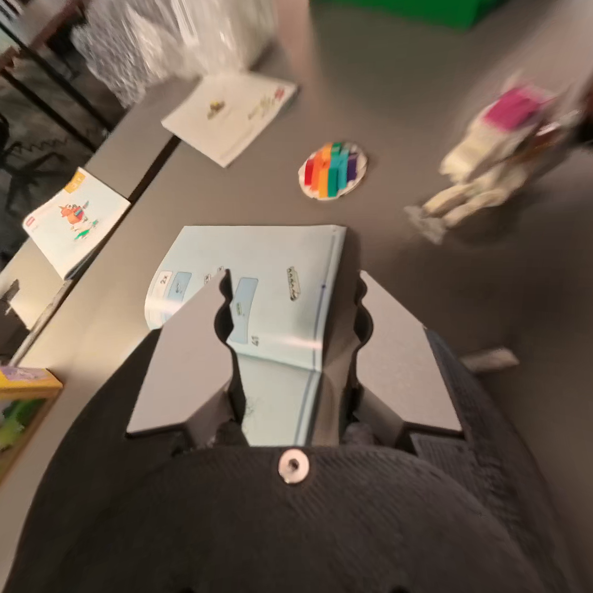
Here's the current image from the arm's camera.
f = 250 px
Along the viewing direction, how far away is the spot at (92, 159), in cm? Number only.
40.2
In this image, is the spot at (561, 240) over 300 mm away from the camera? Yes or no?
no
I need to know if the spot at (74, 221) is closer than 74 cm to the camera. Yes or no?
yes
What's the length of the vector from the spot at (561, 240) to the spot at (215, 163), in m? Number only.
0.328
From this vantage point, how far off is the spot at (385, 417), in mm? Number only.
65
